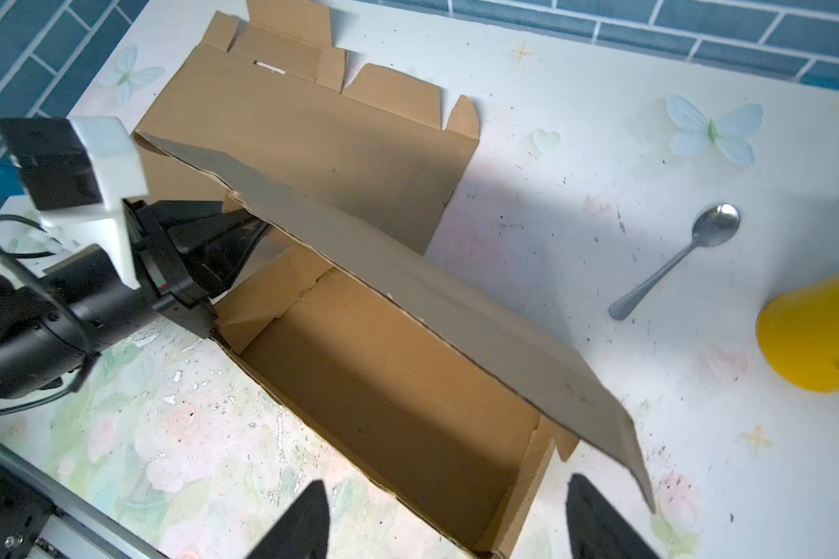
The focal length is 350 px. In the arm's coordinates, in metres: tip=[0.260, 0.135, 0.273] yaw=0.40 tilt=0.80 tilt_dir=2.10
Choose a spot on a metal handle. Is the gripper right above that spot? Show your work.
Metal handle: at (626, 303)
Spot straight below the gripper: (474, 443)
Offset right in the picture ≈ 0.163 m
Offset up in the picture ≈ 0.128 m
Picture right, in the arm's axes = (cos(yaw), sin(yaw)) = (cos(0.40), sin(0.40)) = (0.921, 0.389)
Picture up, in the arm's axes = (-sin(yaw), cos(yaw)) = (-0.389, 0.921)
Move = offset right · picture right + offset up · picture up = 0.163 · (0.921, 0.389) + 0.128 · (-0.389, 0.921) = (0.100, 0.181) m
Target = tip + move = (0.260, 0.135) + (0.100, 0.181) = (0.360, 0.316) m
Distance to move = √(0.100² + 0.181²) = 0.207 m
Lined up (within 0.02 m)? 0.207 ≥ 0.02, so no
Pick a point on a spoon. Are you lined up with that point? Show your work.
Spoon: at (718, 222)
Spot straight below the gripper: (474, 443)
Offset right in the picture ≈ 0.259 m
Offset up in the picture ≈ 0.200 m
Picture right, in the arm's axes = (cos(yaw), sin(yaw)) = (cos(0.40), sin(0.40)) = (0.921, 0.389)
Picture up, in the arm's axes = (-sin(yaw), cos(yaw)) = (-0.389, 0.921)
Move = offset right · picture right + offset up · picture up = 0.259 · (0.921, 0.389) + 0.200 · (-0.389, 0.921) = (0.161, 0.285) m
Target = tip + move = (0.260, 0.135) + (0.161, 0.285) = (0.421, 0.420) m
Distance to move = √(0.161² + 0.285²) = 0.327 m
Lined up (within 0.02 m)? 0.327 ≥ 0.02, so no
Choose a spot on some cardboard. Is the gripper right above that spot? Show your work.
Cardboard: at (360, 147)
Spot straight below the gripper: (474, 443)
Offset right in the picture ≈ -0.137 m
Offset up in the picture ≈ 0.337 m
Picture right, in the arm's axes = (cos(yaw), sin(yaw)) = (cos(0.40), sin(0.40)) = (0.921, 0.389)
Picture up, in the arm's axes = (-sin(yaw), cos(yaw)) = (-0.389, 0.921)
Move = offset right · picture right + offset up · picture up = -0.137 · (0.921, 0.389) + 0.337 · (-0.389, 0.921) = (-0.257, 0.257) m
Target = tip + move = (0.260, 0.135) + (-0.257, 0.257) = (0.003, 0.392) m
Distance to move = √((-0.257)² + 0.257²) = 0.363 m
Lined up (within 0.02 m)? 0.363 ≥ 0.02, so no
